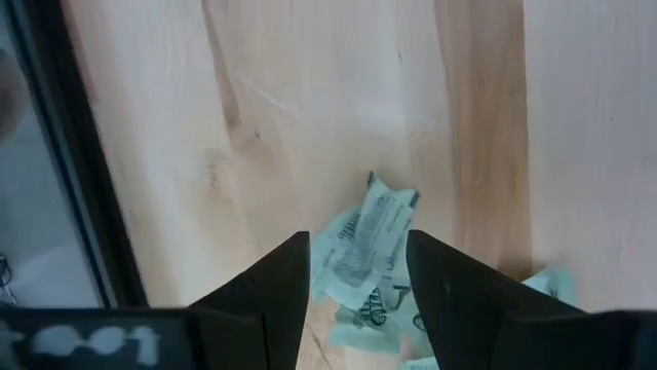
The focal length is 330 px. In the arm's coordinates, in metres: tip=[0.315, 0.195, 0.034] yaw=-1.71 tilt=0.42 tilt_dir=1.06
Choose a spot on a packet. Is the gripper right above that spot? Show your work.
Packet: pixel (364, 242)
Where the gripper would land: (381, 224)
Error right in the image ≈ -0.006 m
Error up in the image ≈ -0.007 m
Image right, in the arm's axes = (cos(yaw), sin(yaw)) = (cos(-1.71), sin(-1.71)) = (-0.139, -0.990)
Image up, in the arm's axes = (-sin(yaw), cos(yaw)) = (0.990, -0.139)
Move = error right × image right + error up × image up = -0.006 × (-0.139, -0.990) + (-0.007) × (0.990, -0.139) = (-0.006, 0.007) m
Goal = tip + move = (0.315, 0.195) + (-0.006, 0.007) = (0.309, 0.202) m
Length of the move = √((-0.006)² + 0.007²) = 0.009 m
Lined up (within 0.02 m)? 0.009 < 0.02, so yes
